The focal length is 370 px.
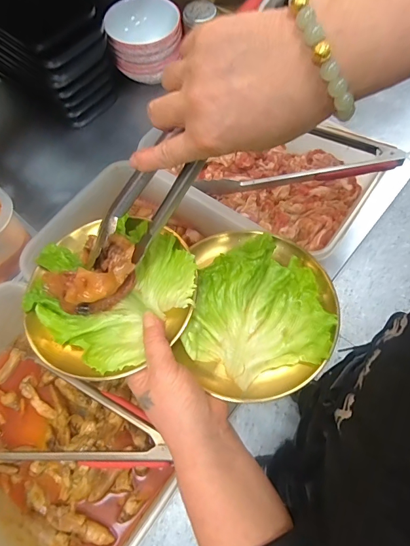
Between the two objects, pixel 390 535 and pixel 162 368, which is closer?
pixel 390 535

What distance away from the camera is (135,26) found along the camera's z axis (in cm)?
66.0

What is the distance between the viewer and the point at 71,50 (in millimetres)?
569

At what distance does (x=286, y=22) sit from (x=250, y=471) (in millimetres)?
305

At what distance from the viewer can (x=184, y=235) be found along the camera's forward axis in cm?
52.6

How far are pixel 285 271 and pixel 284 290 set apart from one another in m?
0.02

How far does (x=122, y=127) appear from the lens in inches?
27.88

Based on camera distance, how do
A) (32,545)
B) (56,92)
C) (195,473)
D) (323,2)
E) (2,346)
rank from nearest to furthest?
(323,2) → (195,473) → (32,545) → (2,346) → (56,92)

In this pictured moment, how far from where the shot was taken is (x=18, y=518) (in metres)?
0.41

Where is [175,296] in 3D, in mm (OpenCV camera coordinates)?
(-26, 21, 333)

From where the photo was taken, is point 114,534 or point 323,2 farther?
point 114,534

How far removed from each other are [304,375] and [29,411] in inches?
14.26

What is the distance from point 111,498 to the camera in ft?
1.39

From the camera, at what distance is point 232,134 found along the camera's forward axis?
216 mm

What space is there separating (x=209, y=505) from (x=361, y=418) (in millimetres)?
124

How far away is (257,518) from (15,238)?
1.534 ft

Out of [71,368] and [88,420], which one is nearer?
[71,368]

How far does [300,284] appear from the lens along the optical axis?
34.5cm

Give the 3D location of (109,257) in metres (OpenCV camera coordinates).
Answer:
(-0.087, -0.014, 0.332)

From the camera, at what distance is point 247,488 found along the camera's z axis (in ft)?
0.91

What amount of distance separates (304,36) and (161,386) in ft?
0.82

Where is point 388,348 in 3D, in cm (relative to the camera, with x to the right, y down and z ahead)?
(14.0, 5.7, 27.9)

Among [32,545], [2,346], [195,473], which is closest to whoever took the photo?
[195,473]
